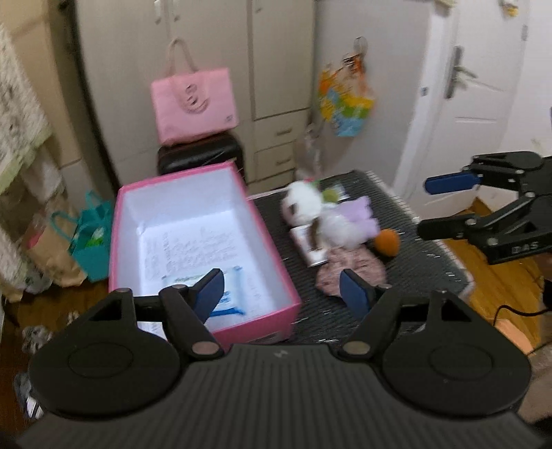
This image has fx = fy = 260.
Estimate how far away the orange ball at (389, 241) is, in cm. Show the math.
Physical span ≈ 4.7 cm
Edge pixels: (379, 253), (397, 232)
Apparent span = √((397 − 379)² + (253 − 232)²) = 28 px
Distance = focal length × physical span / apparent span = 260 × 4.7 / 28 = 43.6 cm
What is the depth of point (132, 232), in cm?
39.7
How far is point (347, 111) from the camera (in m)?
0.938
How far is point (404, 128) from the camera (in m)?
0.835
